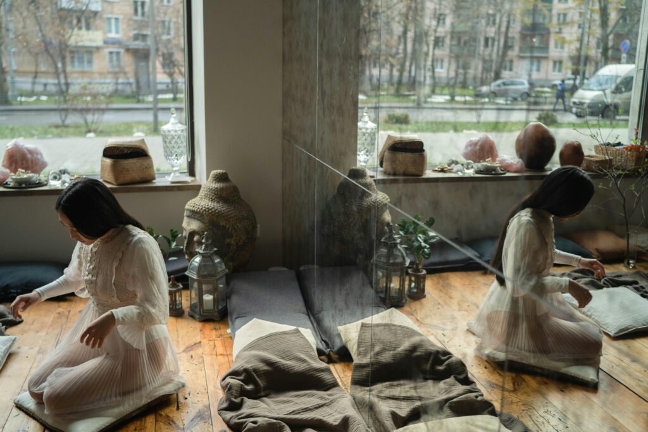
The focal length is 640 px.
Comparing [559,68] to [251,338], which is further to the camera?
[251,338]

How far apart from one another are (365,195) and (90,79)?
111 inches

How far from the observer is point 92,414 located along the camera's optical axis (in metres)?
2.42

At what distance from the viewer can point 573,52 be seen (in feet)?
3.14

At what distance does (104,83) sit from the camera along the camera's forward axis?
4.32 m

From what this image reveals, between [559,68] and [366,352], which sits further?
[366,352]

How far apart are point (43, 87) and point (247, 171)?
4.91 feet

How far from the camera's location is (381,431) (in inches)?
82.8

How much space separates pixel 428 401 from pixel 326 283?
4.32 ft

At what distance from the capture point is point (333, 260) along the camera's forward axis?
9.11ft

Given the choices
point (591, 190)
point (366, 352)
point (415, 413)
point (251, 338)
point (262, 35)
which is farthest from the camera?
point (262, 35)

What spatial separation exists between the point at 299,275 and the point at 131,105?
1.73m

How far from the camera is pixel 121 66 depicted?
434cm

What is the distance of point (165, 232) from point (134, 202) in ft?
0.92

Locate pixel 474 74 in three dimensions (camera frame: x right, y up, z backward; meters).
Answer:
(0.31, 0.29, -1.31)

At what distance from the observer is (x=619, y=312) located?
905 mm

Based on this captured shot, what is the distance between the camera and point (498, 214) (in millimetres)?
1202

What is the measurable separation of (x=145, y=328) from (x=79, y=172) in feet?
7.05

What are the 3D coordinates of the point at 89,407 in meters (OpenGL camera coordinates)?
(-0.90, -0.74, -2.45)

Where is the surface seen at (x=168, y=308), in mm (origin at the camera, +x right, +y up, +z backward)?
(-627, -371, -2564)

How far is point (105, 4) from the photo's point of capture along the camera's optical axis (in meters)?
4.21

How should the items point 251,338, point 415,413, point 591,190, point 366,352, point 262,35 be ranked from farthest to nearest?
1. point 262,35
2. point 251,338
3. point 366,352
4. point 415,413
5. point 591,190

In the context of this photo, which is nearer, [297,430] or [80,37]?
[297,430]
